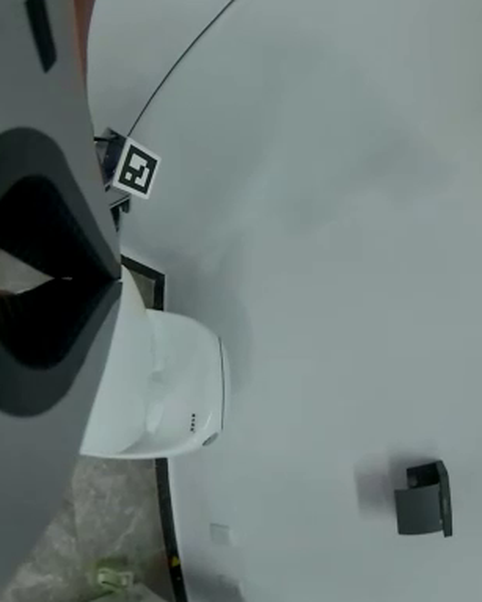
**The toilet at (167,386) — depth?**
64.4 centimetres

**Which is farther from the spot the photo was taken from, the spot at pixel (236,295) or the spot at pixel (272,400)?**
The spot at pixel (236,295)

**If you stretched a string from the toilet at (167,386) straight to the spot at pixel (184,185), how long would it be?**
70.1 centimetres

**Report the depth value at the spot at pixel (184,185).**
82.2 centimetres

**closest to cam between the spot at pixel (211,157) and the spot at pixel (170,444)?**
The spot at pixel (170,444)

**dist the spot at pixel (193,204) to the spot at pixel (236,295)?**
41.6 centimetres

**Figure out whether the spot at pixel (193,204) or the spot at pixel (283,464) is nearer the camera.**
The spot at pixel (283,464)

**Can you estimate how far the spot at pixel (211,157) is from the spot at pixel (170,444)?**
87.9 centimetres

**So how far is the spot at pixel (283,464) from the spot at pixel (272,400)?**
21.4 centimetres

